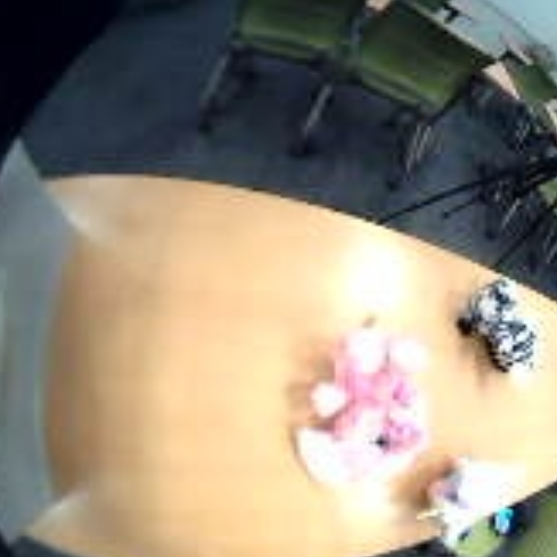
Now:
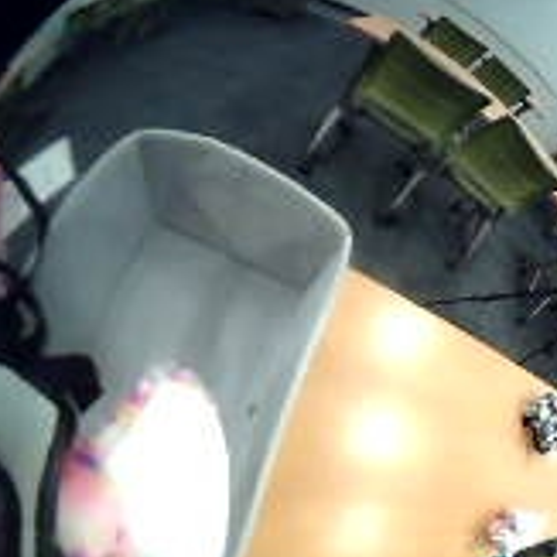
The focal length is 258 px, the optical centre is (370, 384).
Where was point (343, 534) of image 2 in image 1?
[189, 496]
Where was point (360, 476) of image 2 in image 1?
[197, 413]
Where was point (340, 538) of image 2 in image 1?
[186, 501]
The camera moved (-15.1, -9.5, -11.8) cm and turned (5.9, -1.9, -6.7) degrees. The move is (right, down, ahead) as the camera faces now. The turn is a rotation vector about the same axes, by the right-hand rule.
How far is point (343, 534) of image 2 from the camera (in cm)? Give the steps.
Same point in image 1: (189, 496)
Lens distortion: too large to triangulate
Depth by eye ≈ 32.5 cm
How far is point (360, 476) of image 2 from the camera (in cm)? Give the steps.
Same point in image 1: (197, 413)
Lens distortion: too large to triangulate
Depth by eye ≈ 34.2 cm
